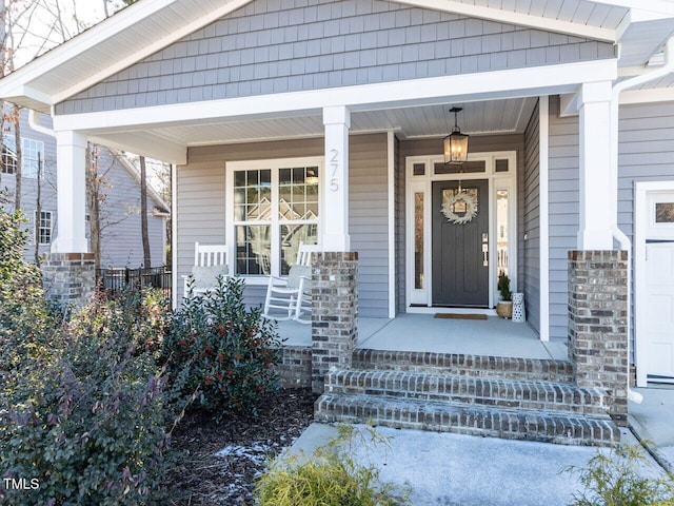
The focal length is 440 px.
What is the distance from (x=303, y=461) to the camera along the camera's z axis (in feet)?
9.16

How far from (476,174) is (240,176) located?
3.41 metres

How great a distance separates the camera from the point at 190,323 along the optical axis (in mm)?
3654

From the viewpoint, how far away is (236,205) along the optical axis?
21.9 ft

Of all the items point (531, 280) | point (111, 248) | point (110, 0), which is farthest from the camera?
point (111, 248)

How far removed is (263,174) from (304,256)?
4.86 feet

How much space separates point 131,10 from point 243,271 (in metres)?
3.61

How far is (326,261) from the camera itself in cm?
392

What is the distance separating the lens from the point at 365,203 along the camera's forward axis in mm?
6047

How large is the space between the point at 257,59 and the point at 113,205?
12.5 metres

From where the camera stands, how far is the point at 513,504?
2348 millimetres

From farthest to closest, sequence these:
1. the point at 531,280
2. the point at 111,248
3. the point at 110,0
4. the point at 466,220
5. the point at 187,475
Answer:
the point at 111,248, the point at 110,0, the point at 466,220, the point at 531,280, the point at 187,475

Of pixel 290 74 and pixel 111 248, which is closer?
pixel 290 74

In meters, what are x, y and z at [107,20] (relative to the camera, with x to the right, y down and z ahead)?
(-2.19, -2.22, 4.25)

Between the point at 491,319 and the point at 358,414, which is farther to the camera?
the point at 491,319

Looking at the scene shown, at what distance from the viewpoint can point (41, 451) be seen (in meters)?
1.81

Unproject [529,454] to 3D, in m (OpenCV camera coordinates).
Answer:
(1.25, 1.32, 2.90)

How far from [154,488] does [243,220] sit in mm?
4850

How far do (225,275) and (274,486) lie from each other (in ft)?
15.2

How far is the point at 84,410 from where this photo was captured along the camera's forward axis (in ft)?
6.46

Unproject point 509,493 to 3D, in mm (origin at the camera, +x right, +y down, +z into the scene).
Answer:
(945, 1321, 2441)

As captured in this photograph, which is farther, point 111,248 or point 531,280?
point 111,248

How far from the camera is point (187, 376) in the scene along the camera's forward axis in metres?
3.24
